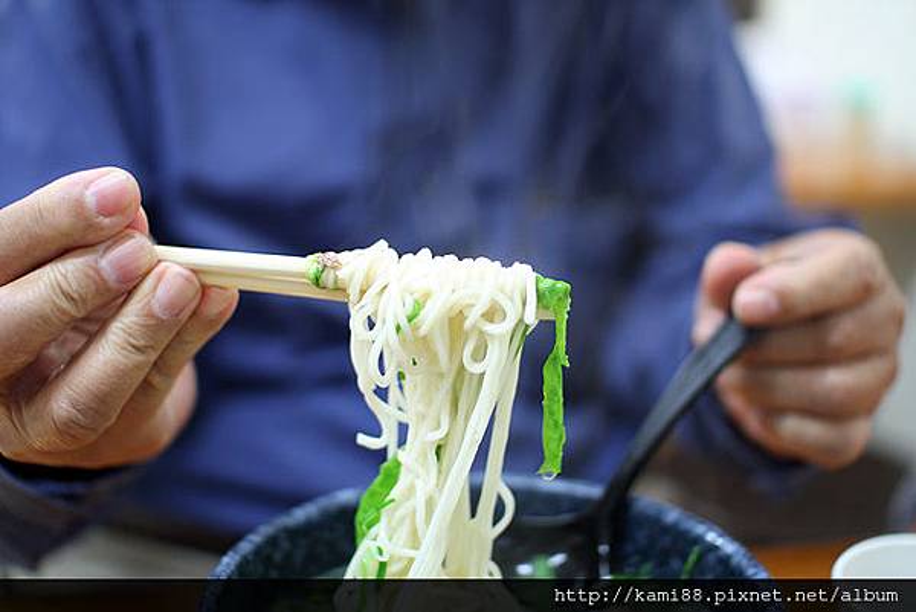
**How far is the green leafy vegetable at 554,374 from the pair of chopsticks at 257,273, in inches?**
4.0 in.

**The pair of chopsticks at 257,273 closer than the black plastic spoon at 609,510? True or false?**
True.

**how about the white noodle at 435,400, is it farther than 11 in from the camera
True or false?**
True.

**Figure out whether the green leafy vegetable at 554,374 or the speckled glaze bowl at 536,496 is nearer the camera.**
The green leafy vegetable.

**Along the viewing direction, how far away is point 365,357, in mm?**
494 mm.

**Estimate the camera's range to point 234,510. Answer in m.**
0.715 m.

